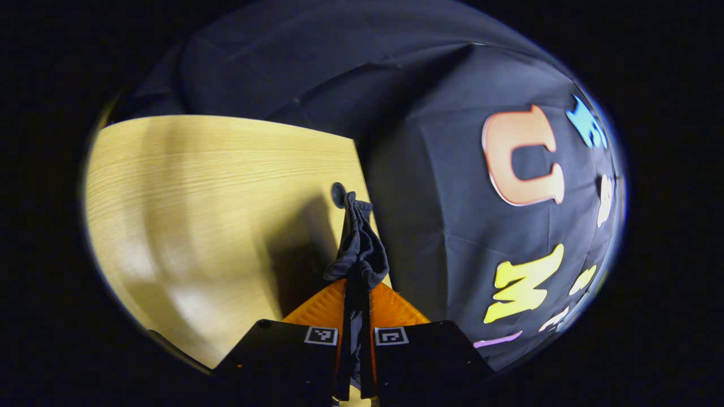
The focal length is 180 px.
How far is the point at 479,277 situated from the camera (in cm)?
43.7

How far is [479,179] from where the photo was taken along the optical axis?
0.397 m

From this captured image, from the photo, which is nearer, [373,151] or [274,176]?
[274,176]

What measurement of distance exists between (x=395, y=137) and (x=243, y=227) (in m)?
0.432

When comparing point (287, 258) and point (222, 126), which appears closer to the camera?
point (222, 126)

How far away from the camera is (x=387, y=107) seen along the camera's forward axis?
0.445 m

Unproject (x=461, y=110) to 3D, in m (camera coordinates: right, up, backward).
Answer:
(0.266, 0.293, -0.369)

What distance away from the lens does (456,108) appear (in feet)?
1.219

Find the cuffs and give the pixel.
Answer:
[357,249]

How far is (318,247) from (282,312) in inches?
4.96

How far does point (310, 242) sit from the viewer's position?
0.830 ft

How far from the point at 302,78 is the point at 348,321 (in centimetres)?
61.1

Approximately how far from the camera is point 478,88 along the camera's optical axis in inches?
12.50

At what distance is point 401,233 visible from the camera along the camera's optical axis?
49.7 centimetres

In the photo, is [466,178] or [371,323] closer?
[371,323]

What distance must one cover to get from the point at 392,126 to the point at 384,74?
0.200 m

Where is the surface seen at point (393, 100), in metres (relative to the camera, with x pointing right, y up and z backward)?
(0.091, 0.341, -0.430)

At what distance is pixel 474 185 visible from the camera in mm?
404
